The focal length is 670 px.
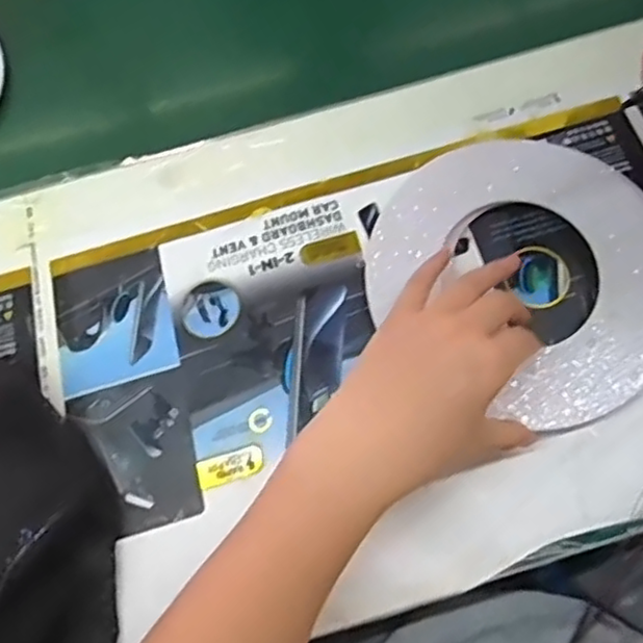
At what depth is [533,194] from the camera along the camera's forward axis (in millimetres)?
448

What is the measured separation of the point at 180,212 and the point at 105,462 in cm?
18.1

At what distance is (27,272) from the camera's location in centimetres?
49.5

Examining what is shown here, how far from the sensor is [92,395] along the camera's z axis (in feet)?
1.526

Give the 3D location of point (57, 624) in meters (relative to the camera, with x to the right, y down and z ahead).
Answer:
(-0.142, 0.161, 0.402)

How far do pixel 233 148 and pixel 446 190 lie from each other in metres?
0.167

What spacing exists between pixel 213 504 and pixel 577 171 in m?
0.325

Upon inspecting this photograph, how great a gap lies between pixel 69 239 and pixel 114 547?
0.214 meters

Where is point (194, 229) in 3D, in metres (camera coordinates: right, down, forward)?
(-0.092, -0.069, 0.489)

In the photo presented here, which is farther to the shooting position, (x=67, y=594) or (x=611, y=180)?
(x=611, y=180)

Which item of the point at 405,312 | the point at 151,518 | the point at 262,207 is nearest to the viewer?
the point at 405,312

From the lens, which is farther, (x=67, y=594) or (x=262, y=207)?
(x=262, y=207)

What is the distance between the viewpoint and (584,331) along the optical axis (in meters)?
0.433

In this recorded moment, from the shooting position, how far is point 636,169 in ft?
1.506

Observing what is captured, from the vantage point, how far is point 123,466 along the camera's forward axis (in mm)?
450

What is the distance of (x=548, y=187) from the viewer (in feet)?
1.465

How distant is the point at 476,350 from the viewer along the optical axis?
348mm

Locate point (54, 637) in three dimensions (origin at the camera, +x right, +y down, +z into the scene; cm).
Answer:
(-14.3, 16.7, 40.2)

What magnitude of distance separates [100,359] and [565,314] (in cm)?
31.4

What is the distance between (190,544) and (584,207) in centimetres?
32.9

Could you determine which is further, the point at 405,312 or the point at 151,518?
the point at 151,518

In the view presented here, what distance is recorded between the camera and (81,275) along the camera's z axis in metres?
0.491

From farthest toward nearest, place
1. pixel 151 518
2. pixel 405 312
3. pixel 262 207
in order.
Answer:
pixel 262 207 → pixel 151 518 → pixel 405 312
